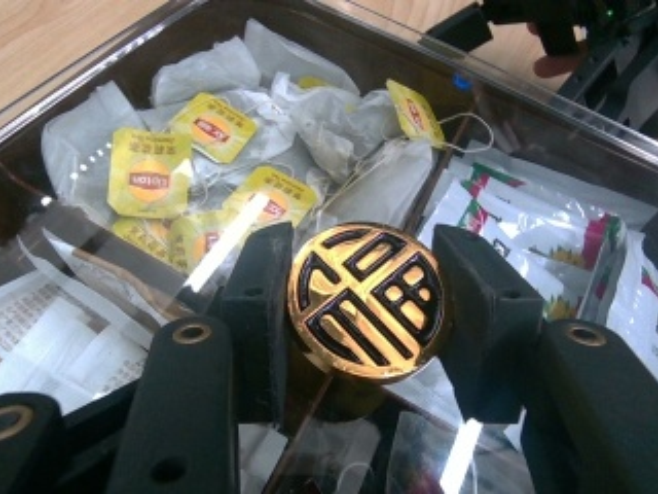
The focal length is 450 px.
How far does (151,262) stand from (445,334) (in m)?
0.088

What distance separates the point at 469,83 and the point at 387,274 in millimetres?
118

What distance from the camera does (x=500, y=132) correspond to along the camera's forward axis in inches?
7.32

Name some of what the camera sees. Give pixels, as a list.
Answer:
- glass lid (543, 132)

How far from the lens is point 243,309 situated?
7.5cm

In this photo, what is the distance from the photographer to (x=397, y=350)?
0.087 m

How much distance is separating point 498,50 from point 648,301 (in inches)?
8.27

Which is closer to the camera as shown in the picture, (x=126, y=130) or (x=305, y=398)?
(x=305, y=398)

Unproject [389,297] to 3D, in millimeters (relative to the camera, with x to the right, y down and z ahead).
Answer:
(12, 10, 92)

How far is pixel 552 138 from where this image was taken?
7.06 inches

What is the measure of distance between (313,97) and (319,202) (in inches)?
1.68

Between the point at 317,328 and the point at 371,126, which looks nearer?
the point at 317,328

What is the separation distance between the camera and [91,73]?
15.6 centimetres

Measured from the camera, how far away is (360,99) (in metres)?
0.198

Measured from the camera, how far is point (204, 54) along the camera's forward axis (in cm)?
19.0

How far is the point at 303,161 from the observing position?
0.611 feet

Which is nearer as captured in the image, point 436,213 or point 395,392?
point 395,392

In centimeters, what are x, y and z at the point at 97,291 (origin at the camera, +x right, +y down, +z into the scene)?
(-6.7, 1.3, 12.8)
